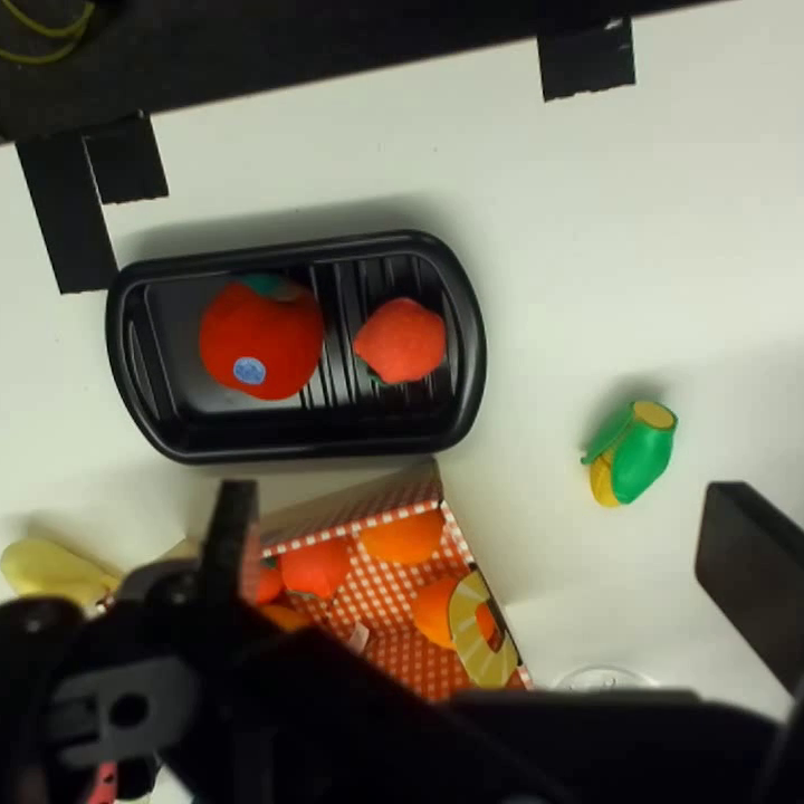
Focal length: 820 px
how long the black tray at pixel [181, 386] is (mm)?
About 263 millimetres, I think.
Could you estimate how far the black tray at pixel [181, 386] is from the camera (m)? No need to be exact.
I'd estimate 0.61 metres.
